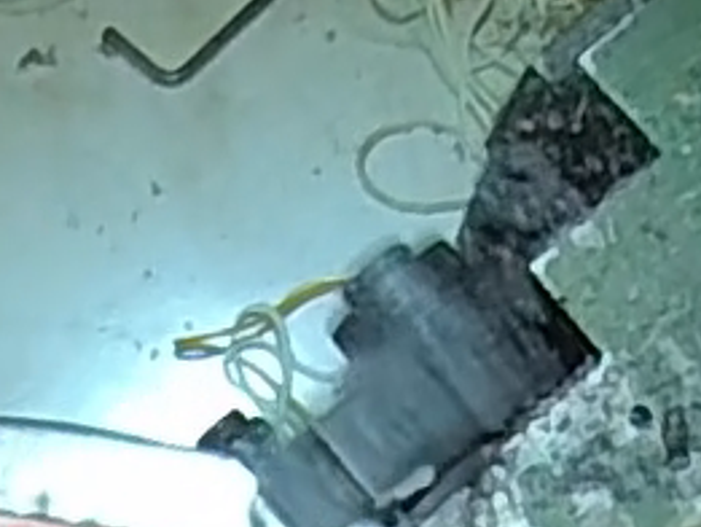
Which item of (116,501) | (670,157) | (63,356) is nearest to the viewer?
(116,501)

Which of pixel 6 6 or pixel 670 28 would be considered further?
pixel 6 6

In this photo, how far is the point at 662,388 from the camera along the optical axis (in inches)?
8.04

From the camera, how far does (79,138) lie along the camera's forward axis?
39.3 cm

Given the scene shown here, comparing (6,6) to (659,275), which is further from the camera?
(6,6)

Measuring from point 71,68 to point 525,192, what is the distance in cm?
19.4

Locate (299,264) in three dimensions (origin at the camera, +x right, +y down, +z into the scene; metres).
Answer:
(-0.013, 0.000, 0.389)

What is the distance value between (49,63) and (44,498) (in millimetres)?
224

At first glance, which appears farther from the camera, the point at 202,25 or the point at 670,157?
the point at 202,25

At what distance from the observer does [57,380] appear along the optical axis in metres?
0.381

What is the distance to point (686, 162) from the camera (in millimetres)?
211

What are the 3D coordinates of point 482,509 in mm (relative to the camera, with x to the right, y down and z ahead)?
(17, 31, 199)

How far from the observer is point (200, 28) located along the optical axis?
0.401m

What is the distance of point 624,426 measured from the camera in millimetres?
203

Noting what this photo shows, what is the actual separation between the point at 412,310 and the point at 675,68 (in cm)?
5.0

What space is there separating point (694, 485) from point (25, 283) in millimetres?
225

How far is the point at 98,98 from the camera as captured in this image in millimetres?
395

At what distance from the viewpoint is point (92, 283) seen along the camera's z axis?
386mm

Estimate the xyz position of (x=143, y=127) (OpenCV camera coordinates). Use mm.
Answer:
(-54, -36, 394)

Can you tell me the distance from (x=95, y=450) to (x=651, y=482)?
2.83 inches

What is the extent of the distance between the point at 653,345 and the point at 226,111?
8.31 inches

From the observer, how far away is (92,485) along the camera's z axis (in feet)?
0.629

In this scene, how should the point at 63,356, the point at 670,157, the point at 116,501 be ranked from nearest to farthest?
1. the point at 116,501
2. the point at 670,157
3. the point at 63,356
